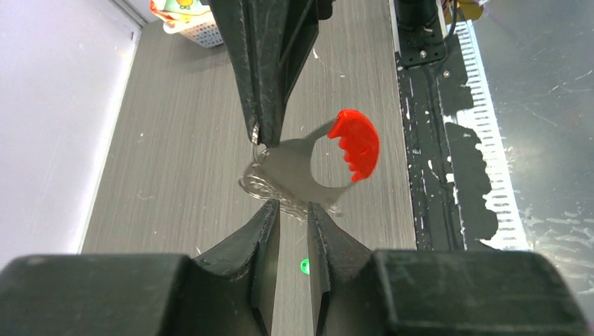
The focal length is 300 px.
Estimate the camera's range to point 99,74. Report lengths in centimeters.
Estimated at 79.8 centimeters.
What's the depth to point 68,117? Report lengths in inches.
The depth is 28.1 inches.
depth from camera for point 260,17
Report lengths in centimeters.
Point 260,17 sits about 12.3 centimeters away.
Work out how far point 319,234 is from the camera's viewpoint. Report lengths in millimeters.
Close to 99 millimeters.
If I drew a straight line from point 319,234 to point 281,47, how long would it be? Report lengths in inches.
About 3.3 inches, straight-line.
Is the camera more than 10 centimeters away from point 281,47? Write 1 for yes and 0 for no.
1
